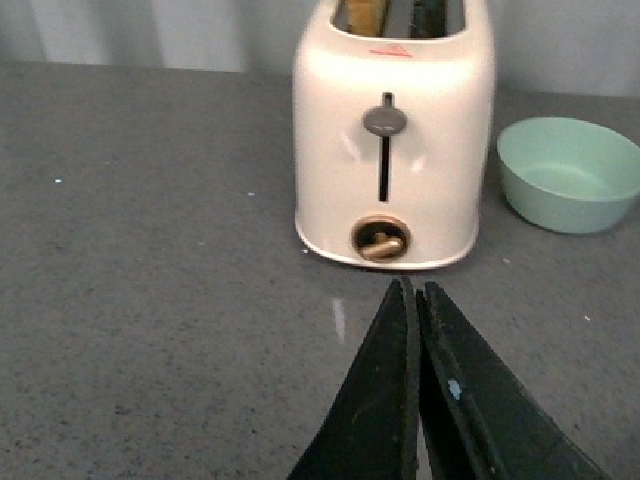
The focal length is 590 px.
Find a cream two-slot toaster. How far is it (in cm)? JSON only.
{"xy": [392, 110], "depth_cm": 31.9}
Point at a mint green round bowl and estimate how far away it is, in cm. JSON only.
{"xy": [575, 176], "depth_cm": 51.9}
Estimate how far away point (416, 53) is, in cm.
33.8
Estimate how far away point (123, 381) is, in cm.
34.3
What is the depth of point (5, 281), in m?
0.410
